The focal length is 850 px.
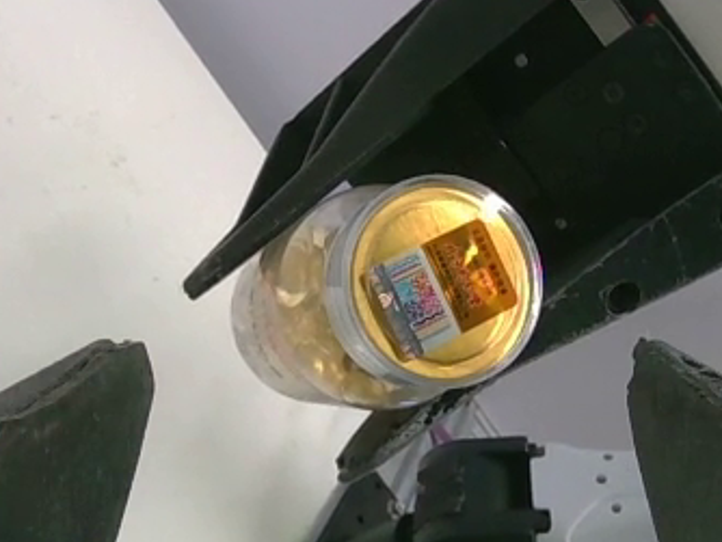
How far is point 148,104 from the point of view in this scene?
61.9 centimetres

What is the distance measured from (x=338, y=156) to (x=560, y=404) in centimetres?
62.8

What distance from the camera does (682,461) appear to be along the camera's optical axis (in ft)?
0.395

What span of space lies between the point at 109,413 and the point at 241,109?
0.653m

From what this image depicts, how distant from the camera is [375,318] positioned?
5.99 inches

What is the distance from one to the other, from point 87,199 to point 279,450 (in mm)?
196

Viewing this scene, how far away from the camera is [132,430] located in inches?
5.69

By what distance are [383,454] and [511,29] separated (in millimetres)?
105

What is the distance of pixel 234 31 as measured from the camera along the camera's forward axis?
734mm

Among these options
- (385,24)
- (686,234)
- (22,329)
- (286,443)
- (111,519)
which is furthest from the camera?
(385,24)

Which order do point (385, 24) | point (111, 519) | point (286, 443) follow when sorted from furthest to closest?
1. point (385, 24)
2. point (286, 443)
3. point (111, 519)

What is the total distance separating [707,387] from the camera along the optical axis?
4.52 inches

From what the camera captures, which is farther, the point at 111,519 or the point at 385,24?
the point at 385,24

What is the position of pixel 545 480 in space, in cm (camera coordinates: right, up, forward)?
(9.9, -11.2, 45.3)

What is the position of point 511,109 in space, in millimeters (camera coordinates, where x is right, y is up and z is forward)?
(41, 44, 230)

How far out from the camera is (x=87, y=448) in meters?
0.124

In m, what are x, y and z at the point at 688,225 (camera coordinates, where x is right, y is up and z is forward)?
(0.079, 0.011, 0.203)

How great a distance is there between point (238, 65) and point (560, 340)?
59.1 centimetres

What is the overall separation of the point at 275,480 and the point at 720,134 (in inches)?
15.17

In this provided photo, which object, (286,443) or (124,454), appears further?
(286,443)

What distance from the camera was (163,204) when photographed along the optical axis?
0.575 metres

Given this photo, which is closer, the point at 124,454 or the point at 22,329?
the point at 124,454

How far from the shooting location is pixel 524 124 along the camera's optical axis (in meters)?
0.225
